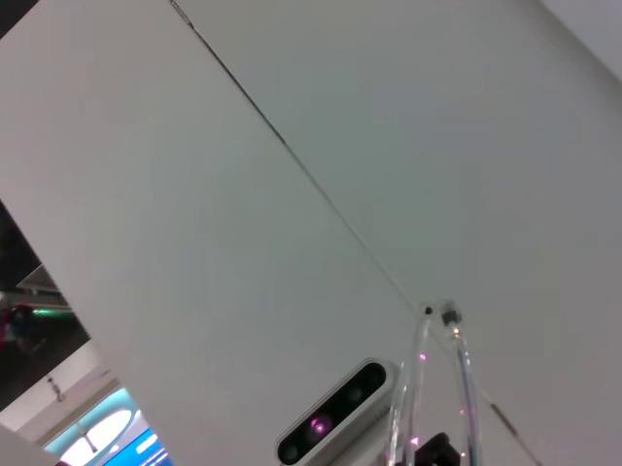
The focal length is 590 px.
- Looking at this photo, what's the depth of the surface at x=139, y=116? A rough figure will do.
- around 0.89 m
- Need depth of the surface at x=51, y=221 from the camera. A rough figure will do.
- around 0.91 m
- Give the depth of the surface at x=207, y=271 relative to the camera. A rough figure will do.
- around 0.84 m
- The surface at x=509, y=129 is less than 2 m from camera, true?
- yes
- The surface at x=209, y=149 or the surface at x=606, y=300: which one is farther away from the camera?
- the surface at x=209, y=149
- From the camera, how far is the surface at x=431, y=44? A rough figure will do.
- around 0.79 m
- Please estimate how far the surface at x=431, y=44 lies from the surface at x=51, y=221. A rough figure will do.
- around 0.62 m
